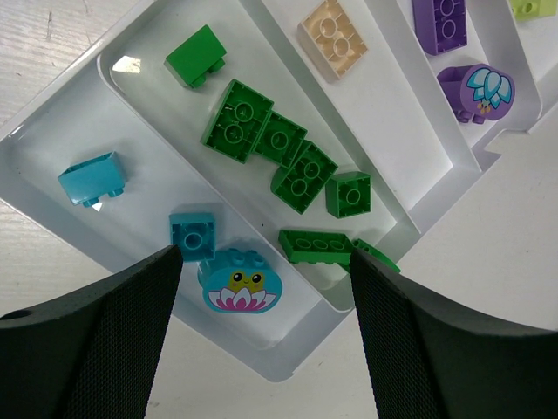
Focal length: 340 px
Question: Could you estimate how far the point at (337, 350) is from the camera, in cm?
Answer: I'd say 36.1cm.

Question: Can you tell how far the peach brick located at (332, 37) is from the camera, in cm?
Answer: 23.8cm.

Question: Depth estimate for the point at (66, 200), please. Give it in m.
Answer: Looks like 0.229m.

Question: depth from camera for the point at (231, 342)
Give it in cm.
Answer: 28.2cm, roughly.

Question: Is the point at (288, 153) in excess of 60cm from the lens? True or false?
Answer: False

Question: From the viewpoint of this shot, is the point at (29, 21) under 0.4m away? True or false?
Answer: True

